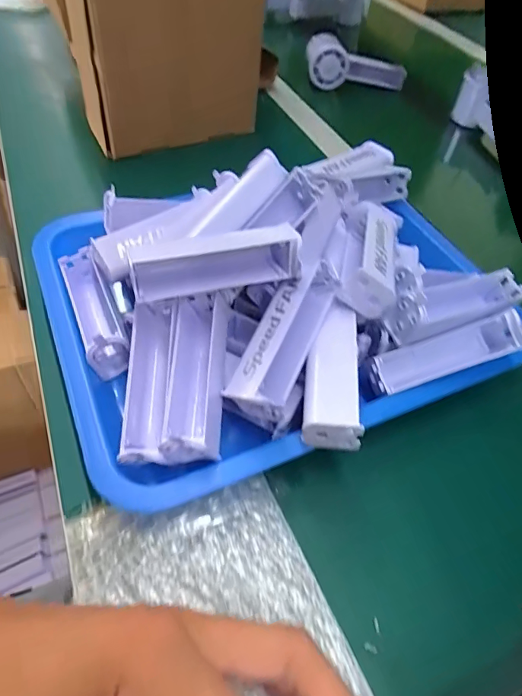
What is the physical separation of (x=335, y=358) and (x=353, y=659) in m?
0.156

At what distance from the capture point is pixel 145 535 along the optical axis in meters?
0.252

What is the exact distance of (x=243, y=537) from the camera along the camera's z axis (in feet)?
0.844

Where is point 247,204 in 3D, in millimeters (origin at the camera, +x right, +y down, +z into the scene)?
(-9, -98, 311)

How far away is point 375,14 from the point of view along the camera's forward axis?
1098mm

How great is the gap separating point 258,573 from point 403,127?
4.738 ft

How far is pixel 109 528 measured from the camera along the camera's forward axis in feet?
0.834

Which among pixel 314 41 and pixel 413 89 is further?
pixel 413 89

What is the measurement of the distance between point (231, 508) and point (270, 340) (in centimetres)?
10.1

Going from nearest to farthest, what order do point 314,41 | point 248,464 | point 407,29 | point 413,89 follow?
point 248,464
point 314,41
point 407,29
point 413,89

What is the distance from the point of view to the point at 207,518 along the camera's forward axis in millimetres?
262

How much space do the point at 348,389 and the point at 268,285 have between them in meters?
0.095

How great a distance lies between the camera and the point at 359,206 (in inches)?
14.07

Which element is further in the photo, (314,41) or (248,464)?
(314,41)

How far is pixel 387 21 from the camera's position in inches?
44.09

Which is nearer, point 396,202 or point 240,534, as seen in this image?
point 240,534

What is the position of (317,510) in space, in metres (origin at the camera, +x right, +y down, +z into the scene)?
(0.036, 0.102, 0.285)

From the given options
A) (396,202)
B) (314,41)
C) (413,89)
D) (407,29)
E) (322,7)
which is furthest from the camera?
(413,89)

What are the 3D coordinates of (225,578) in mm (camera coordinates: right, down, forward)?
(-19, 123, 244)

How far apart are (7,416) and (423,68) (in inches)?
51.59

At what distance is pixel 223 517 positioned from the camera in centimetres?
26.4

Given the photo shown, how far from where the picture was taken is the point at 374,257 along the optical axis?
300mm

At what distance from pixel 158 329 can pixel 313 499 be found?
0.481 feet
